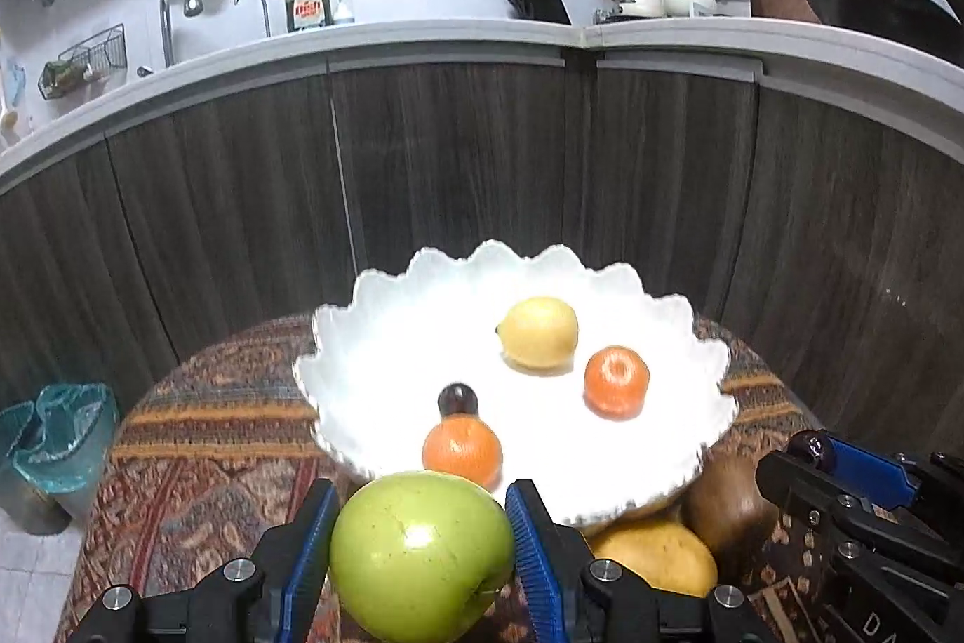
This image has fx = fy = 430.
With y measured upward from the image's bottom edge, is the y of the green apple less than the y of the lemon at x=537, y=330?
(a) yes
(b) no
a
Would the lemon take up more of the picture if it were relocated to the green apple's position?
(a) no
(b) yes
b
Once the picture is rotated 180 degrees, which would have the smaller top-origin y pixel value, the lemon or the green apple?
(a) the lemon
(b) the green apple
b
Were the two exactly the same model, which would appear tinier in this gripper's view, the green apple or the lemon?
(a) the lemon
(b) the green apple
a
